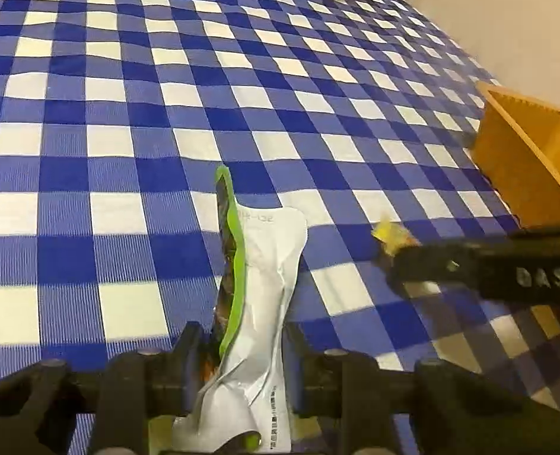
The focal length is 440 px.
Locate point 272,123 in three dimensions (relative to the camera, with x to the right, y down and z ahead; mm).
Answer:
(-5, -73, 308)

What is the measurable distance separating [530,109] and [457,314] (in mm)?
277

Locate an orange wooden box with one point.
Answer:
[547, 158]

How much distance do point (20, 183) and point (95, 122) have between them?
2.65 inches

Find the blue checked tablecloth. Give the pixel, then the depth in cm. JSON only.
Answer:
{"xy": [19, 145], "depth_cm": 21.1}

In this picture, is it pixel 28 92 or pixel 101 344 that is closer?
pixel 101 344

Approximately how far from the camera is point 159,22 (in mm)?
357

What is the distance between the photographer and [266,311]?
0.14 m

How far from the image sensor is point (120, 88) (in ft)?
0.91

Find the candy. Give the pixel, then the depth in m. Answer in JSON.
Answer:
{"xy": [390, 235], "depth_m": 0.256}

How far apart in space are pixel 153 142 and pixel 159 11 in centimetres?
19.7

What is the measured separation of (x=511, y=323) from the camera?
0.852ft

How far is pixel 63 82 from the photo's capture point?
10.16 inches

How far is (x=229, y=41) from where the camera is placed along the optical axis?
37.4 centimetres

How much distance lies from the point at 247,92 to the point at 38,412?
11.47 inches

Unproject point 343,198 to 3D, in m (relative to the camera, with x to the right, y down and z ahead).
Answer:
(0.040, -0.018, 0.280)

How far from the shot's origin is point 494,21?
586mm

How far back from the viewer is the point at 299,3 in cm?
49.9

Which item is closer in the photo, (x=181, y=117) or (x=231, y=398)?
(x=231, y=398)

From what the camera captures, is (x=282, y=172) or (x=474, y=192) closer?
(x=282, y=172)
